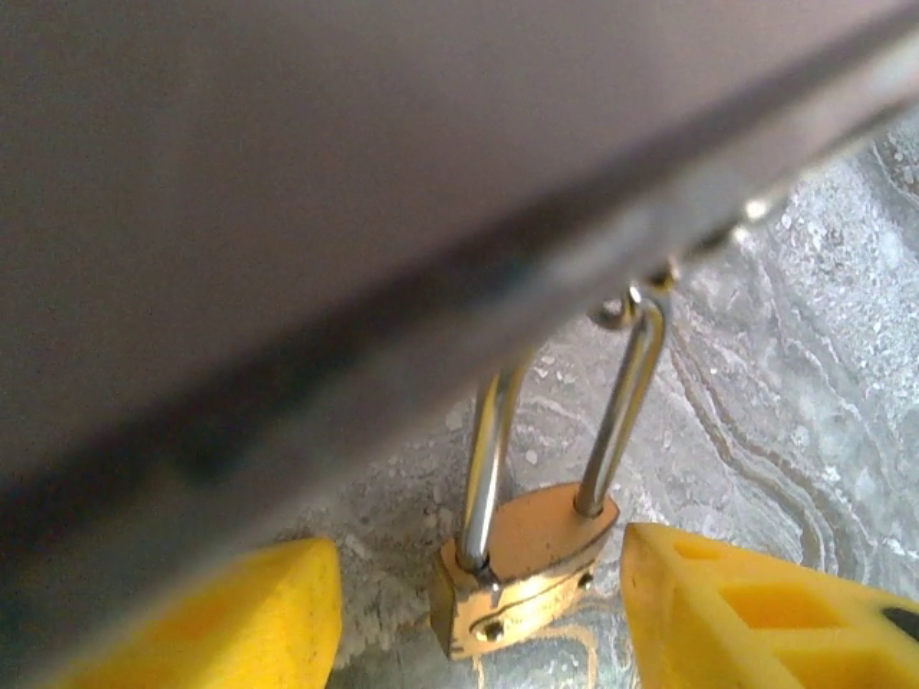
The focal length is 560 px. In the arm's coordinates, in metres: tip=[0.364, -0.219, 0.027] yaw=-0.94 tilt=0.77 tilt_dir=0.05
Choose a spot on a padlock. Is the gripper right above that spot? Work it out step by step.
Padlock: at (519, 563)
Going straight down, the gripper lands at: (468, 553)
Gap right in the image ≈ 0.007 m
Gap up in the image ≈ -0.003 m
Image right, in the arm's axes = (cos(yaw), sin(yaw)) = (cos(-0.94), sin(-0.94)) = (0.590, -0.808)
Image up, in the arm's axes = (-sin(yaw), cos(yaw)) = (0.808, 0.590)
Move = gap right × image right + gap up × image up = 0.007 × (0.590, -0.808) + (-0.003) × (0.808, 0.590) = (0.002, -0.007) m
Goal = tip + move = (0.364, -0.219) + (0.002, -0.007) = (0.366, -0.226) m
Distance to move = √(0.002² + (-0.007)²) = 0.007 m
Lined up (within 0.02 m)? 0.007 < 0.02, so yes
